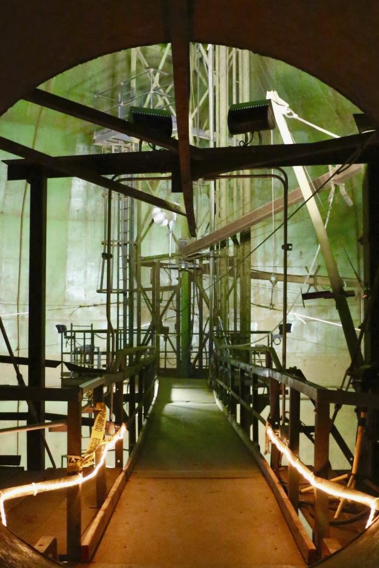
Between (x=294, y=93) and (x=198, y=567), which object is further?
(x=294, y=93)

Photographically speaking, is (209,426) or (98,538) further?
(209,426)

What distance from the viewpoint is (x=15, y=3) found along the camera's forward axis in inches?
85.1

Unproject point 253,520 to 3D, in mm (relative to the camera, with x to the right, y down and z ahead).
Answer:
(449, 1664, 3548)

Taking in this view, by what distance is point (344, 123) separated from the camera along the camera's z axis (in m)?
14.5

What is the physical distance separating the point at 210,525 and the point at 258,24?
311 cm

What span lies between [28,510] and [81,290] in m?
12.3

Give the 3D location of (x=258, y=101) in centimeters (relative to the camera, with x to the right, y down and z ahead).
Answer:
(62, -165, 474)

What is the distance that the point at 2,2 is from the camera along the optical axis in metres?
2.09

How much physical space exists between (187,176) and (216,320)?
23.8 feet

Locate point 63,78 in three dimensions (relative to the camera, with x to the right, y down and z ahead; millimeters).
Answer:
(-3728, -6053, 15363)

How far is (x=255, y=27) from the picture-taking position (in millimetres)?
2824

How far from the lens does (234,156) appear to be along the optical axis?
446cm

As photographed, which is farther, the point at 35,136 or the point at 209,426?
the point at 35,136

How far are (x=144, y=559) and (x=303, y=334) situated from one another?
12.9 m

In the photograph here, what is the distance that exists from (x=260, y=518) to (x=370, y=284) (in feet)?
7.22

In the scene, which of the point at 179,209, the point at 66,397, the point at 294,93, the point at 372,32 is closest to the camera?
the point at 372,32

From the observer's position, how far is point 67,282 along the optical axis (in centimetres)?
1579

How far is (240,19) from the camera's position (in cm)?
277

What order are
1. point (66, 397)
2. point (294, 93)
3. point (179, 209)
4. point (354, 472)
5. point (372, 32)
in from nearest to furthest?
1. point (372, 32)
2. point (66, 397)
3. point (354, 472)
4. point (179, 209)
5. point (294, 93)

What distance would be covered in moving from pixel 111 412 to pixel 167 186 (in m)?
12.7

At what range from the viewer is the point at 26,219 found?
15.5 m

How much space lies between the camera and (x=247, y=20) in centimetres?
277
